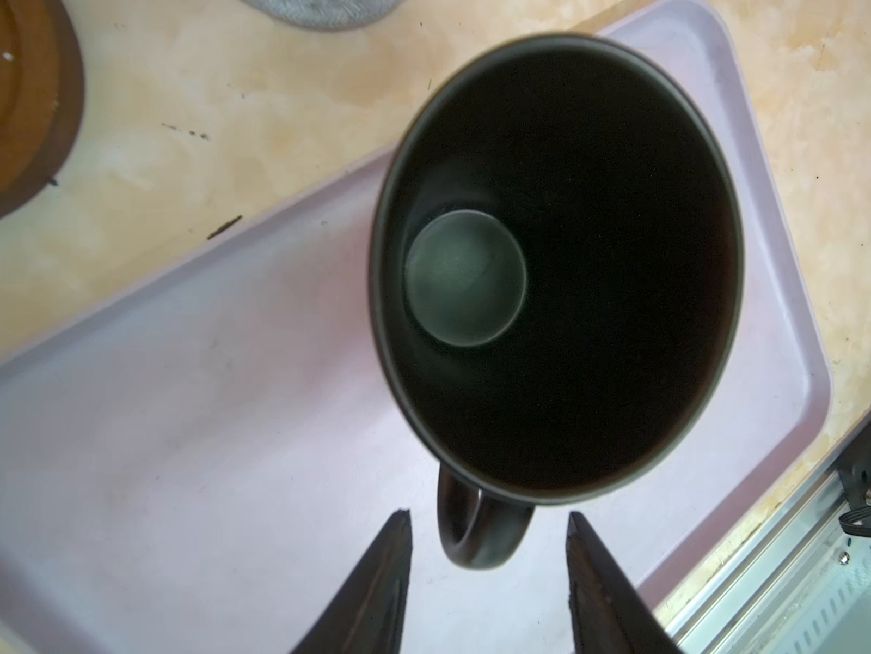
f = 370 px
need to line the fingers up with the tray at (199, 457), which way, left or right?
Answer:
Left, that's it.
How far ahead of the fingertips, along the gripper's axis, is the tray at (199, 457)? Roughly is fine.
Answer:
5 centimetres from the fingertips.
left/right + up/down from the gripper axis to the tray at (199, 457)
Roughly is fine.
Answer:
Go 11 centimetres left and 2 centimetres down.
